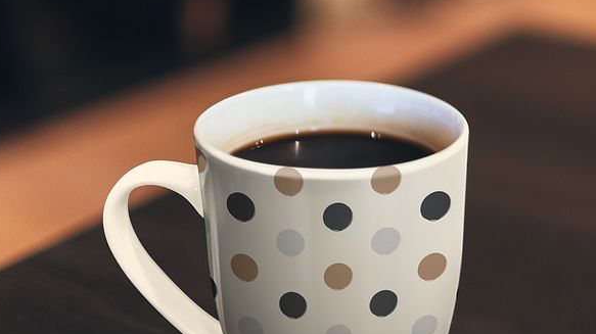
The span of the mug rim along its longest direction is 3.3 inches.
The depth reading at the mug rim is 18.0 inches.
